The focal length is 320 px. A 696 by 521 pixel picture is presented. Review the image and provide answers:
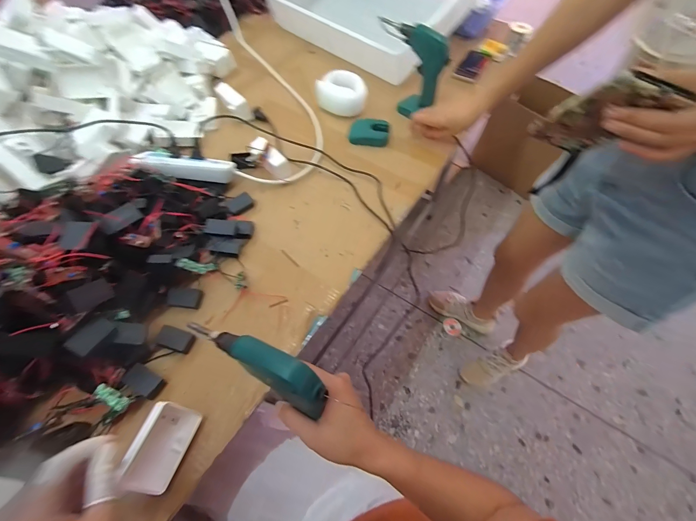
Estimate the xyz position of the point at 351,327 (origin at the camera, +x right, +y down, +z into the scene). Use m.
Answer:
(0.014, 0.266, 1.285)

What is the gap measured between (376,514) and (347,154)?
642 millimetres

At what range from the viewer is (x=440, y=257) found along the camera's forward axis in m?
1.509

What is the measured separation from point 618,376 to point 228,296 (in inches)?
60.46

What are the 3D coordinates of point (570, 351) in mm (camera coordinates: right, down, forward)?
(862, 353, 1253)

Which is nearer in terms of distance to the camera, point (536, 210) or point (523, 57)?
point (523, 57)

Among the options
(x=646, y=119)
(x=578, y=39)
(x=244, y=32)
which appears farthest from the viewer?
(x=244, y=32)

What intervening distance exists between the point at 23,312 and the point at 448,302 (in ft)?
4.069

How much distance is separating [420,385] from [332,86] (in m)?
1.017

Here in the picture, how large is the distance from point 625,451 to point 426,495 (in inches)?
48.00

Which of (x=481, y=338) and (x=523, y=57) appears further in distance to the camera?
(x=481, y=338)

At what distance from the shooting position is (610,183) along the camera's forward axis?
516 millimetres

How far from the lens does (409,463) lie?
349 mm

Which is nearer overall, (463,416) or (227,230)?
(227,230)

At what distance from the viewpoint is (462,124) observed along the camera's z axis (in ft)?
2.167

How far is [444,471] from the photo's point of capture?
1.168 ft

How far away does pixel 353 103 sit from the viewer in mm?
749

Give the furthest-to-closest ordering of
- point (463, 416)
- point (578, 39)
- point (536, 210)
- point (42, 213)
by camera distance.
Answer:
1. point (463, 416)
2. point (536, 210)
3. point (578, 39)
4. point (42, 213)

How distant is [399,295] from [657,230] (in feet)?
3.224

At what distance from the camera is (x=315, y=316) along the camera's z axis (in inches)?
19.80

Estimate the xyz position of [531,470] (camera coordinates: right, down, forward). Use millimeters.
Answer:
(601, 690, 1062)

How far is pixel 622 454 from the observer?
3.628 feet

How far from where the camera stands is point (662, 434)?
1107 millimetres
